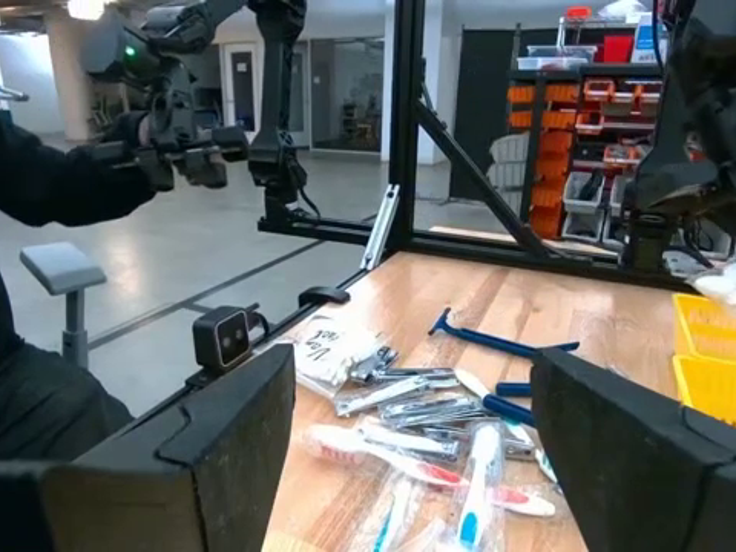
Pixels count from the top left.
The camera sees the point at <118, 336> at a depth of 2.20 metres.
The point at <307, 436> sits 0.36 metres from the camera.
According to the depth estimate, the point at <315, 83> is 4.66 metres from the camera.
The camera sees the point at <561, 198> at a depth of 2.74 metres.
